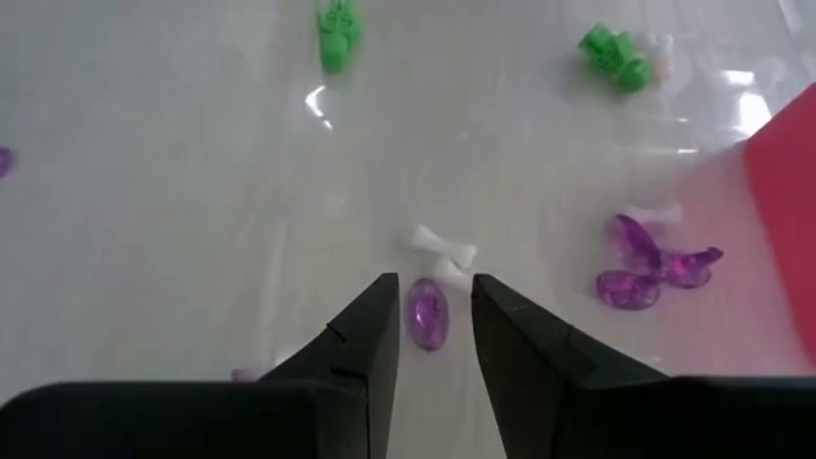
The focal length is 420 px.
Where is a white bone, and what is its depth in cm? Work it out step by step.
Pixel: (423, 241)
Endpoints: (412, 234), (473, 258)
Apparent size = √((473 − 412)² + (258 − 234)²) = 66 px
True size ≈ 2.3 cm
Distance = focal length × true size / apparent size = 420 × 2.3 / 66 = 14.6 cm
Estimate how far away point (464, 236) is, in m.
0.154
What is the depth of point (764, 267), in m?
0.164
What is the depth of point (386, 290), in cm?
9.5
